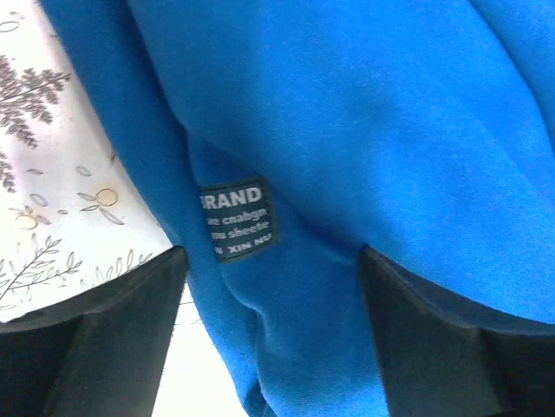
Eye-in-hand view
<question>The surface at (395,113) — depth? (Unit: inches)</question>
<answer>The surface at (395,113) lies at roughly 5 inches from the camera.</answer>
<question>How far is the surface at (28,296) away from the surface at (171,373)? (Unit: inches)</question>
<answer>distance from the surface at (28,296) to the surface at (171,373) is roughly 3 inches</answer>
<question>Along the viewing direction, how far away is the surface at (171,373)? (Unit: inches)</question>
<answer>Seen from the camera, the surface at (171,373) lies at a depth of 7 inches.</answer>
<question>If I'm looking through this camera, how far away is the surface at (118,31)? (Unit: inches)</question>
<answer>The distance from the camera to the surface at (118,31) is 5 inches.</answer>
